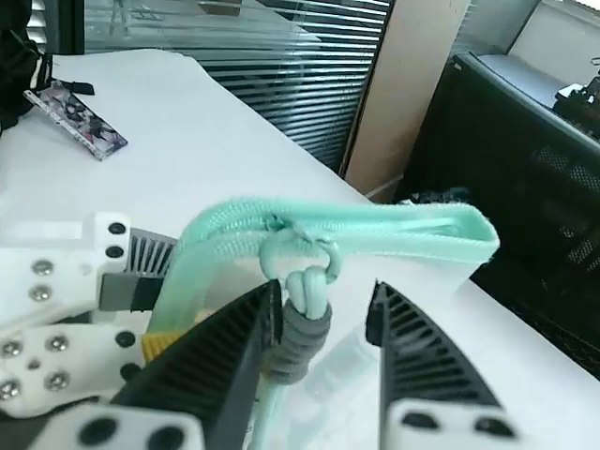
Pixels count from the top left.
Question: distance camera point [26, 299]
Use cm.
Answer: Point [26, 299] sits about 12.6 centimeters away.

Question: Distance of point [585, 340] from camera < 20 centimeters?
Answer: no

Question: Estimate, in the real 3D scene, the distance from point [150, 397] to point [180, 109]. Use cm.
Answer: Around 56.8 centimeters, point to point.

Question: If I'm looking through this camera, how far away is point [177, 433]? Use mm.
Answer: Maybe 74 millimeters.

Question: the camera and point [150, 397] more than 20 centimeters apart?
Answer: no

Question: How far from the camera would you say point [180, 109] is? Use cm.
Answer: 59.6 centimeters, roughly.

